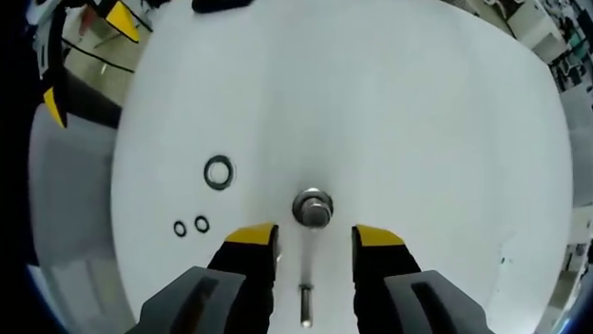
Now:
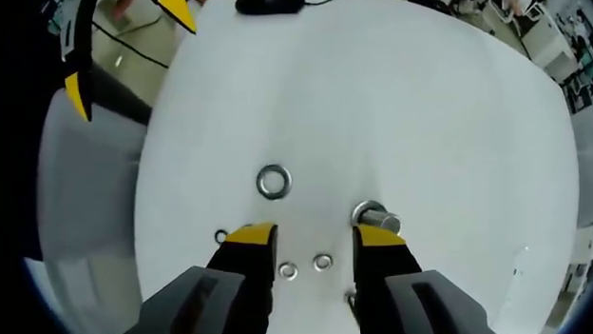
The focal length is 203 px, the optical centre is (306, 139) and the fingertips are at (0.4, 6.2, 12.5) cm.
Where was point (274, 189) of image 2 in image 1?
[226, 181]
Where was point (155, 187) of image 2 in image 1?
[126, 187]
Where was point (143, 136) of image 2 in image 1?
[113, 140]
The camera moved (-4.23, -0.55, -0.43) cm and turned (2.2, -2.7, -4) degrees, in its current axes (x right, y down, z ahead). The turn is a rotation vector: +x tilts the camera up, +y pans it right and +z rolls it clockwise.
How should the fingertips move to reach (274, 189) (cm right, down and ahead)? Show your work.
Same point in image 1: (226, 181)
Lens distortion: too large to triangulate
Depth by eye ≈ 18.8 cm
Right of the camera = (x − centre x) × depth ÷ focal length = (274 − 306) × 18.8 ÷ 203 = -3.0 cm
Down from the camera = (y − centre y) × depth ÷ focal length = (189 − 139) × 18.8 ÷ 203 = 4.6 cm
Offset = (right, down, depth) − fingertips = (-3.0, 4.6, 18.8) − (0.4, 6.2, 12.5) = (-3.4, -1.6, 6.3) cm
Between the fingers? no
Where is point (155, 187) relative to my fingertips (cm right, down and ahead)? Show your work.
Same point in image 1: (126, 187)
Lens distortion: too large to triangulate
Depth by eye ≈ 19.0 cm
Right of the camera ≈ -18.2 cm
Down from the camera ≈ 5.8 cm
Offset = (right, down, depth) − fingertips = (-18.2, 5.8, 19.0) − (0.4, 6.2, 12.5) = (-18.6, -0.4, 6.5) cm
Between the fingers? no
